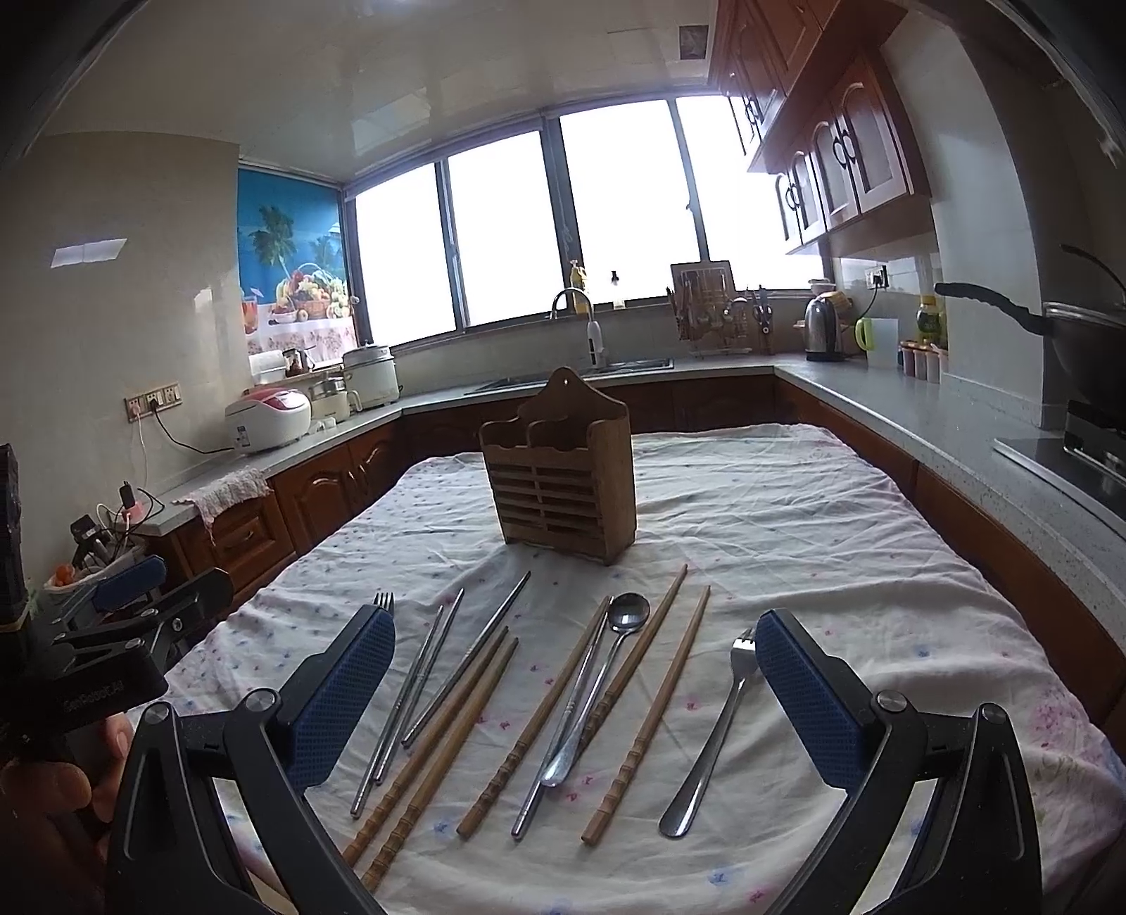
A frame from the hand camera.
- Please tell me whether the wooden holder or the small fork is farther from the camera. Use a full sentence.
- Between the small fork and the wooden holder, the one that lies farther from the camera is the wooden holder.
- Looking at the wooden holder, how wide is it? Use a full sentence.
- The span of the wooden holder from edge to edge is 6 inches.
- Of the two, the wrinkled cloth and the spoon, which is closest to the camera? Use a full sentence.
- Of the two, the wrinkled cloth and the spoon, the one nearest the camera is the spoon.
